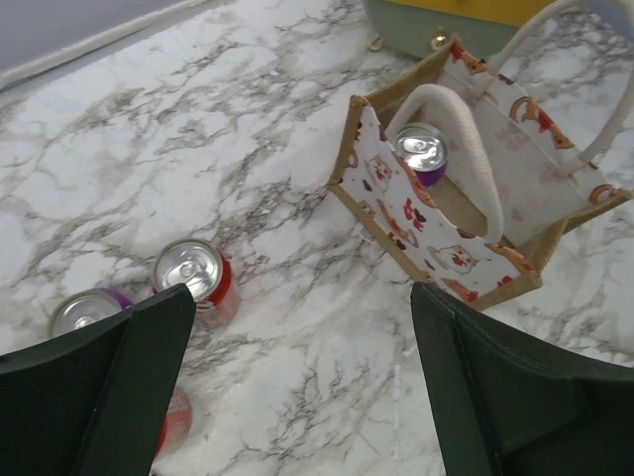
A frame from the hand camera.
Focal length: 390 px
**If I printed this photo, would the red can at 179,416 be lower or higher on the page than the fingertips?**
lower

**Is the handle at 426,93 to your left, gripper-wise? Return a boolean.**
false

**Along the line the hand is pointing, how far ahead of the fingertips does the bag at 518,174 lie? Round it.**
about 9 inches

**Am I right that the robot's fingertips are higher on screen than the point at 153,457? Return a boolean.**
true

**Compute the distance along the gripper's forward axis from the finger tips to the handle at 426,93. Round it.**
about 6 inches

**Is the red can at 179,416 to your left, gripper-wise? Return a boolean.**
true

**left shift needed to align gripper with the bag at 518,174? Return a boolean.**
false

